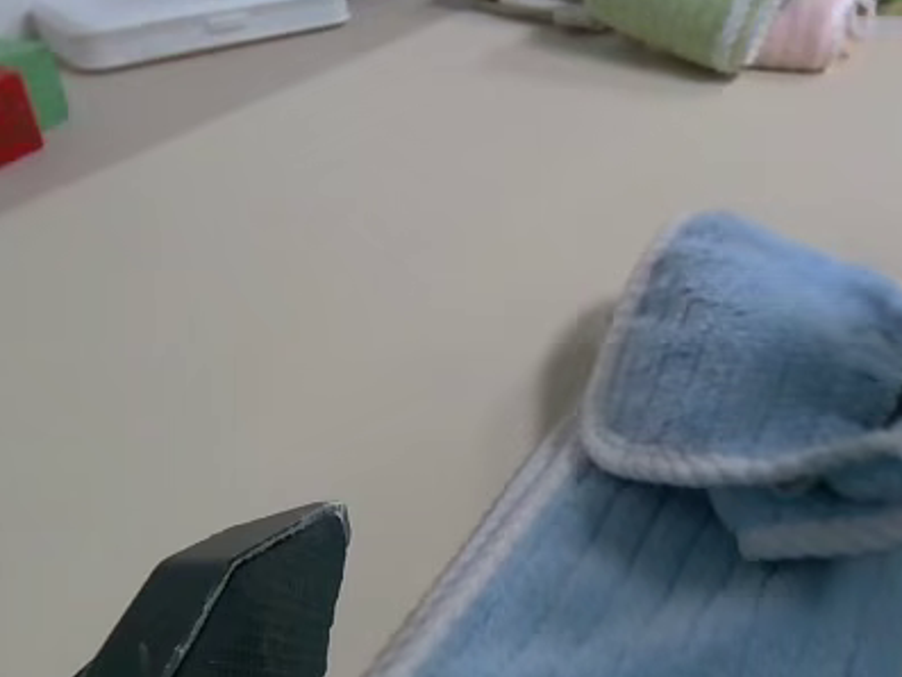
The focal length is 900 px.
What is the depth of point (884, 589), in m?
0.229
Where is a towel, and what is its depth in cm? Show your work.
Location: (821, 21)
Edges: (787, 2), (845, 52)
Size in pixels = sqrt((845 - 787)**2 + (52 - 2)**2) = 77 px
Physical size ~ 5.2 cm
Depth = focal length * physical size / size in pixels = 900 * 5.2 / 77 = 60.8 cm
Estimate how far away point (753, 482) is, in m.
0.233
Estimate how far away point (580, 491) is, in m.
0.251
